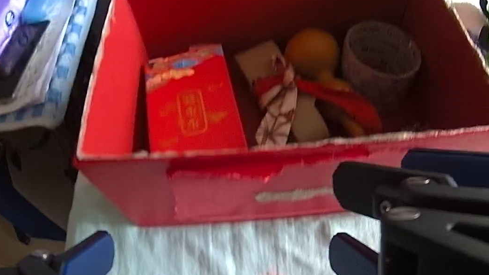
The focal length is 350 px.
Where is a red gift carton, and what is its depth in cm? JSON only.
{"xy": [191, 107], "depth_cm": 28.4}
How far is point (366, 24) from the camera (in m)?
0.298
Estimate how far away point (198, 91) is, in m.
0.291
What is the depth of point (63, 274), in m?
0.089
